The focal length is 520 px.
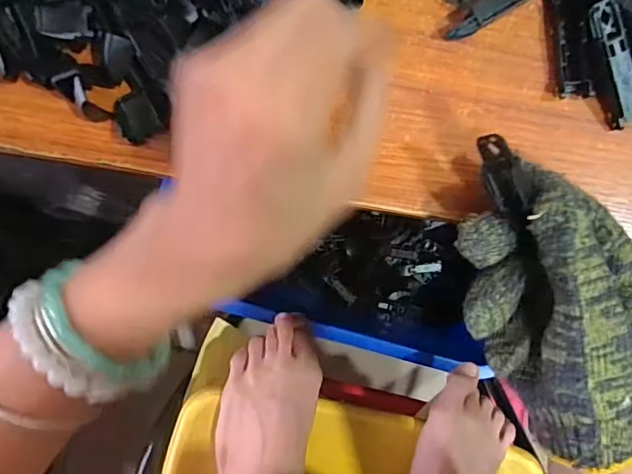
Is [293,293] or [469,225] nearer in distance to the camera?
[469,225]

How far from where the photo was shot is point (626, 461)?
0.696 ft

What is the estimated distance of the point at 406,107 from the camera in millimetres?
264

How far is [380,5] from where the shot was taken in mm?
265

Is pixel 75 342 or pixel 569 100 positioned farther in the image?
pixel 569 100

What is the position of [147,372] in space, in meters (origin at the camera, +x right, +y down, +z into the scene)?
(-0.071, 0.059, 0.248)

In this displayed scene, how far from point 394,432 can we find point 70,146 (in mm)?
353

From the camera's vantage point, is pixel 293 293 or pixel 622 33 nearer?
pixel 622 33

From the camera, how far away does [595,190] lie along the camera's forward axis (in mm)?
258

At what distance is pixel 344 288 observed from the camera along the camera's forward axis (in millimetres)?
702

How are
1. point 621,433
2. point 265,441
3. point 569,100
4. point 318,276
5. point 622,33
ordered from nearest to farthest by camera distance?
point 621,433
point 622,33
point 569,100
point 265,441
point 318,276

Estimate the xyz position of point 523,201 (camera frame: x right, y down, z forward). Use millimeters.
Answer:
(93, -16, 219)

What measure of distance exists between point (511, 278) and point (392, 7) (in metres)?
0.151

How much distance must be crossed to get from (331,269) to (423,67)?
1.524 feet

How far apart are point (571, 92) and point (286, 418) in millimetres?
328

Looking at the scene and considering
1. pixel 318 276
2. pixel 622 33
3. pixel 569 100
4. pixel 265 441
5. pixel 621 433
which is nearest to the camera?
pixel 621 433

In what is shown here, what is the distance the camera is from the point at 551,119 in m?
0.260

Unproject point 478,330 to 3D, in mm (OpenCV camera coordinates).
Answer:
(73, 42, 225)

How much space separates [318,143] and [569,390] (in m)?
0.149

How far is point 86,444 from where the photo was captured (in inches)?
36.39

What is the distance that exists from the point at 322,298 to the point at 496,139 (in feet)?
1.690

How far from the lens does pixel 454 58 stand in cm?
26.4

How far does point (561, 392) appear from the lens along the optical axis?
21.4 centimetres
